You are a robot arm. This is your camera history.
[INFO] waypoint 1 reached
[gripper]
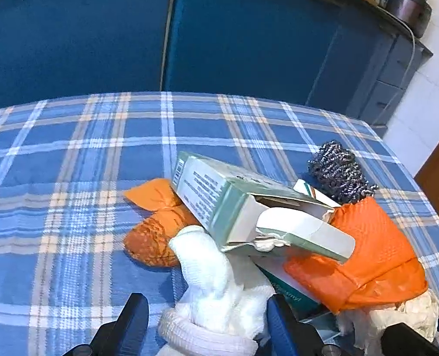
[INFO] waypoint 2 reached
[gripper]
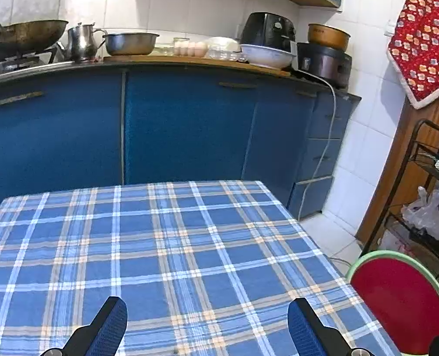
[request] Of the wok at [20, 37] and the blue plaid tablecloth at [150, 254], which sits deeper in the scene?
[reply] the wok
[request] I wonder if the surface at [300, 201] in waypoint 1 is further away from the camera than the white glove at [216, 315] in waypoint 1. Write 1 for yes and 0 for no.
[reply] 1
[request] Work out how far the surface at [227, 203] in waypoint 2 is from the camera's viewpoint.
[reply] Close to 0.505 m.
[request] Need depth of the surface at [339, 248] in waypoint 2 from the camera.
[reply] Looks like 1.337 m.
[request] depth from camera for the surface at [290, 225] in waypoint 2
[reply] It's 0.464 m away.
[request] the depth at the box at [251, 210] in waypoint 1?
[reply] Estimated at 0.097 m.
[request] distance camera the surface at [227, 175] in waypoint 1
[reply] Close to 0.117 m.
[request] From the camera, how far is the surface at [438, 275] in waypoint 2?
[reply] Estimated at 0.473 m.
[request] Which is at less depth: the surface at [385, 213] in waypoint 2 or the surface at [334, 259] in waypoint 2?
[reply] Pretty sure it's the surface at [385, 213] in waypoint 2.
